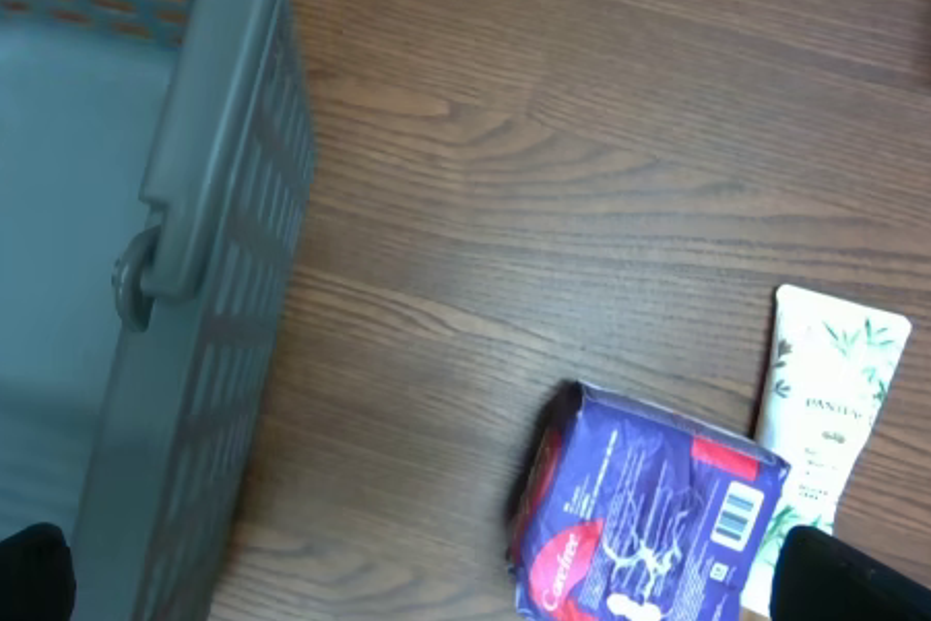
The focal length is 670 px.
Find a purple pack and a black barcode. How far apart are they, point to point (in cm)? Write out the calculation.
Purple pack: at (653, 487), depth ~ 34.9 cm
Black barcode: at (742, 502), depth ~ 34.9 cm
Gap in the image plane ~ 4.8 cm
Depth gap = 34.9 - 34.9 = 0.0 cm
Straight-line distance = sqrt(gap in the image plane**2 + depth gap**2) = sqrt(4.8**2 + 0.0**2) = 4.8 cm
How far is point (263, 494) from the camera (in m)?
0.414
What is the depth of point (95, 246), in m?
0.415
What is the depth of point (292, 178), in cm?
32.0
